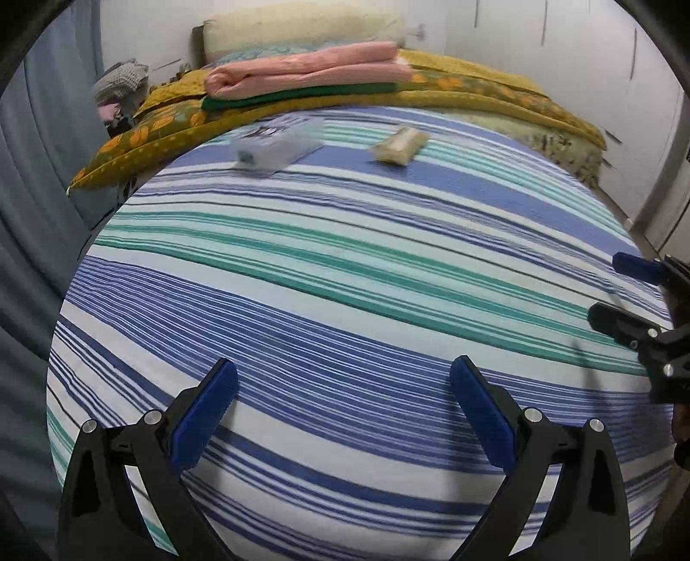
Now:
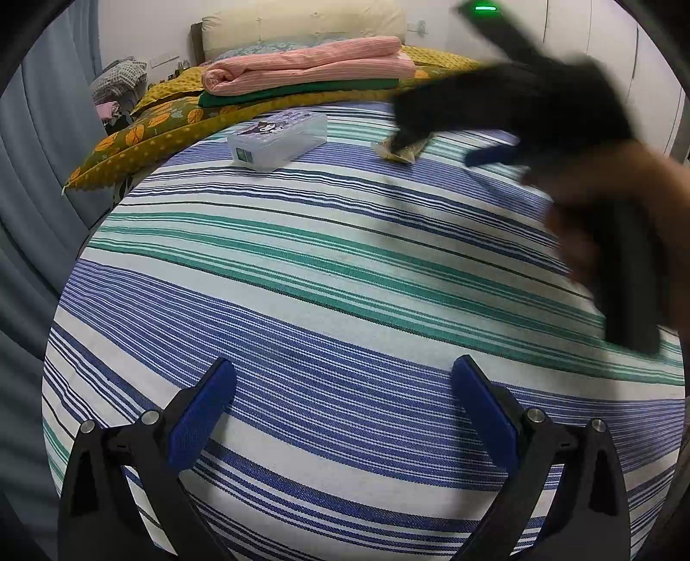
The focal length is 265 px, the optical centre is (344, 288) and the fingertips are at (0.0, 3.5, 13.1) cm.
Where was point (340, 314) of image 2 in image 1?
[334, 304]
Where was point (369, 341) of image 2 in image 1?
[362, 328]
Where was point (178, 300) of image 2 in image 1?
[183, 292]
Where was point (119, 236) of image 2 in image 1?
[125, 234]
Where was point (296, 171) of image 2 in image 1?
[295, 173]
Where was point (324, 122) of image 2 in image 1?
[322, 126]
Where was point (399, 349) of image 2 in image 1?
[390, 336]
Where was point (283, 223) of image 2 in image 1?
[282, 221]
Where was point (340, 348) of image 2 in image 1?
[333, 334]
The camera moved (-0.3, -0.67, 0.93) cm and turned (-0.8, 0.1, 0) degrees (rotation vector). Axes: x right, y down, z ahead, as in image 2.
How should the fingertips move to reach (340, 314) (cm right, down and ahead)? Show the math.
Same point in image 1: (334, 304)
Lens distortion: small
Without the rotation = (334, 304) rotated by (0.8, -0.1, 0) degrees = (334, 300)
Disparity in y = 300 - 314 = -14 px
Pixels from centre = 300 - 288 = 12 px
Depth = (focal length * move down - pixels from centre * move ahead) / disparity = (265 * (-0.67) - 12 * 0.93) / (-14) = (-177.55 - 11.16) / (-14) = -188.71 / (-14) = 13.5 cm
Right of the camera = (x - centre x) * depth / focal length = (340 - 344) * 13.5 / 265 = -0.2 cm
Down from the camera = (y - centre y) * depth / focal length = (314 - 288) * 13.5 / 265 = 1.3 cm
Offset = (right, down, depth) - fingertips = (-0.2, 1.3, 13.5) - (0.0, 3.5, 13.1) = (-0.2, -2.2, 0.4) cm
Between the fingers? no
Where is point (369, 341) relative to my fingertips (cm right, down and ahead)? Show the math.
Same point in image 1: (362, 328)
Lens distortion: small
Without the rotation = (362, 328) rotated by (0.8, -0.1, 0) degrees = (361, 324)
Disparity in y = 324 - 341 = -17 px
Pixels from centre = 324 - 288 = 36 px
Depth = (focal length * move down - pixels from centre * move ahead) / disparity = (265 * (-0.67) - 36 * 0.93) / (-17) = (-177.55 - 33.48) / (-17) = -211.03 / (-17) = 12.4 cm
Right of the camera = (x - centre x) * depth / focal length = (369 - 344) * 12.4 / 265 = 1.2 cm
Down from the camera = (y - centre y) * depth / focal length = (341 - 288) * 12.4 / 265 = 2.5 cm
Offset = (right, down, depth) - fingertips = (1.2, 2.5, 12.4) - (0.0, 3.5, 13.1) = (1.2, -1.0, -0.7) cm
Between the fingers? maybe
